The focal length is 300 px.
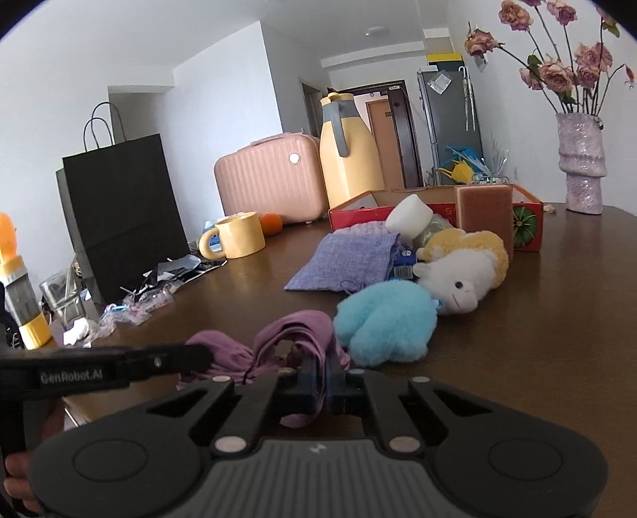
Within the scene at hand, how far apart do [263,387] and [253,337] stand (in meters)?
0.205

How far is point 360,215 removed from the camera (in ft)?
1.396

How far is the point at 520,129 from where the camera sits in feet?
4.112

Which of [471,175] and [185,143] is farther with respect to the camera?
[185,143]

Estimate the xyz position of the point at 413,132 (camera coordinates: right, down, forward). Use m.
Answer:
(1.474, -2.441, 4.024)

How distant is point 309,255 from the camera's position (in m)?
0.498

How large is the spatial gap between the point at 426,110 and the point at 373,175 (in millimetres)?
2656

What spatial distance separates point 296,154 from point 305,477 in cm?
72.2

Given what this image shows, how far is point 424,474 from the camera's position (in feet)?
0.149

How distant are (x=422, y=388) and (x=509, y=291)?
0.242 m

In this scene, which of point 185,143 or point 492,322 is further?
point 185,143

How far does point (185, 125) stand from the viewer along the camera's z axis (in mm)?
2936

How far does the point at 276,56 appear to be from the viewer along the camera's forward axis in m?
2.475

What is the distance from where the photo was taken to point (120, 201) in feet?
1.607

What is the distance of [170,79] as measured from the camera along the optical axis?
266.5cm

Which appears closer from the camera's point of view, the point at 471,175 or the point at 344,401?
the point at 344,401

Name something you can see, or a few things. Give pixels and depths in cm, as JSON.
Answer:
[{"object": "open red cardboard box", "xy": [527, 221], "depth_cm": 31.8}, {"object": "flat lilac knitted pouch", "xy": [350, 261], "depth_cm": 33.2}, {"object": "brown-faced sponge block", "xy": [483, 217], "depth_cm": 30.3}, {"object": "fluffy light-blue plush toy", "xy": [384, 323], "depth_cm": 21.1}, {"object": "white-and-yellow plush lamb", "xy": [464, 275], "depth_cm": 23.1}, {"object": "white foam cylinder", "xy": [408, 219], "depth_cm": 33.8}]

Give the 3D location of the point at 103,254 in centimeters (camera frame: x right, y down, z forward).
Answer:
(-42.5, -6.6, 46.7)
